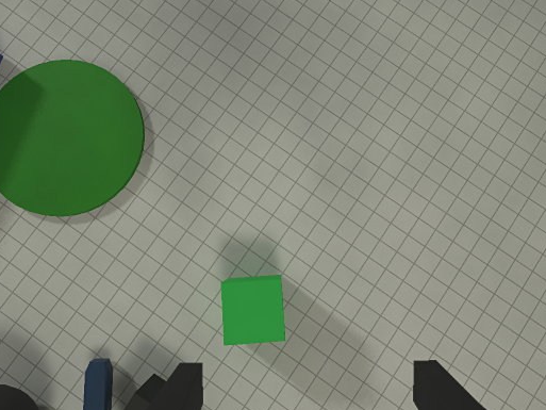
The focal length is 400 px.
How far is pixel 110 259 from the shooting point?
0.25 m

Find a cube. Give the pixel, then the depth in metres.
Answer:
[252,310], 0.215 metres

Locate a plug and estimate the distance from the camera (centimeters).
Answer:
(97,396), 23.3 centimeters

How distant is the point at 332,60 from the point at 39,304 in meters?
0.24

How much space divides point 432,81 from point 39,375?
0.31 m

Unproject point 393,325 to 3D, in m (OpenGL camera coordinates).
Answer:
(0.075, -0.075, -0.245)

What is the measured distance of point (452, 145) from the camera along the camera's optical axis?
257 mm

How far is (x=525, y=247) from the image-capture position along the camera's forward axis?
25.0 centimetres

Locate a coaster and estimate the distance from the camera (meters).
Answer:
(62,137), 0.256 meters

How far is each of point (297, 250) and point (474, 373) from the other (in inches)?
5.18

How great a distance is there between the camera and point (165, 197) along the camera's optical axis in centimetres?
25.6

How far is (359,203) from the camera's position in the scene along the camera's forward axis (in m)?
0.25

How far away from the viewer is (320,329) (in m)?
0.25

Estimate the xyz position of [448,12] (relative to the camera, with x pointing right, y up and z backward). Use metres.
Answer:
(0.121, 0.132, -0.267)

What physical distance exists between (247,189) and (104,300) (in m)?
0.11

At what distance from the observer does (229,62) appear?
0.27m

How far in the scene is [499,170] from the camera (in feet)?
0.84
